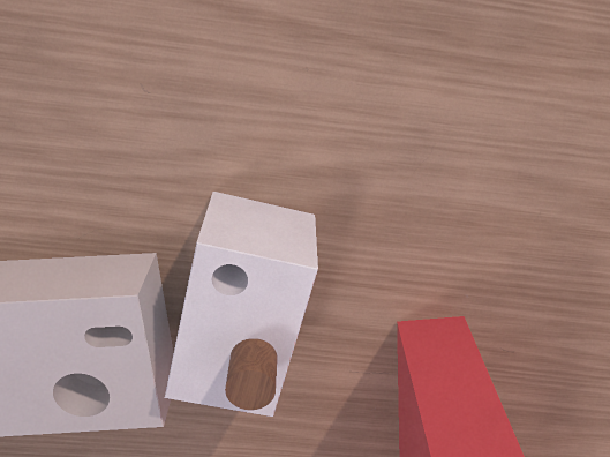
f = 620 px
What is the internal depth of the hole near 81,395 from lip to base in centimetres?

2.4

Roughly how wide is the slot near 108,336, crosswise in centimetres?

1.1

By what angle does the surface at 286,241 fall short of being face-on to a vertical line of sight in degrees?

90

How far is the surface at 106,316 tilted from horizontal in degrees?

0

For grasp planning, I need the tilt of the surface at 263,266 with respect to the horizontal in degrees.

0

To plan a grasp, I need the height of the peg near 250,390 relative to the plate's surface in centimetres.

2.2

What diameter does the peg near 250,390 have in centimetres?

2.1

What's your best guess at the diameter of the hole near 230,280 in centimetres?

1.5

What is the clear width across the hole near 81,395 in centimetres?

2.7

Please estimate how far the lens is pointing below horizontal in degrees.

64

